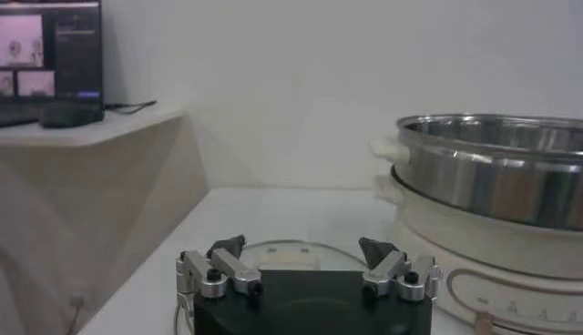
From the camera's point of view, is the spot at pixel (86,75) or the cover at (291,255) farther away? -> spot at pixel (86,75)
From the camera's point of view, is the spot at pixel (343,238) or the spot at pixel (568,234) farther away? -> spot at pixel (343,238)
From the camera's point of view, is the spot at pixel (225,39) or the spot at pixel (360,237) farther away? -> spot at pixel (225,39)
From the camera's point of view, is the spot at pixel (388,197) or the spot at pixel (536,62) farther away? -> spot at pixel (536,62)
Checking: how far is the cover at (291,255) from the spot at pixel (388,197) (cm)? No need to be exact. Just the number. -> 19
